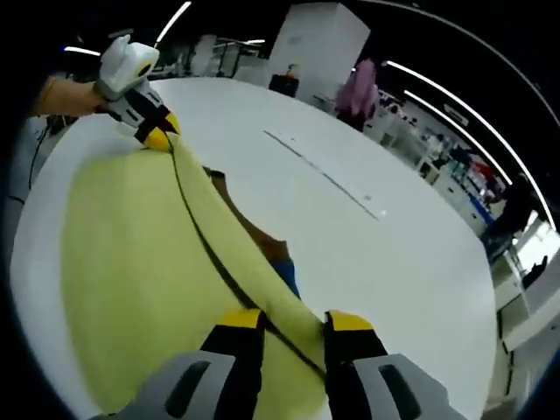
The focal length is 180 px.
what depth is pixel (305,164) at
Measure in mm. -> ~305 millimetres
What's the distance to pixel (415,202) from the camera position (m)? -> ~0.379 metres
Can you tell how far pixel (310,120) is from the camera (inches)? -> ~22.8 inches
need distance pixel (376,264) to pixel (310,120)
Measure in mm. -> ~569 millimetres
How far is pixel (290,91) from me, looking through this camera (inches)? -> ~84.8 inches
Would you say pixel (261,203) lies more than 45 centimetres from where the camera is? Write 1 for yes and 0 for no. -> 0
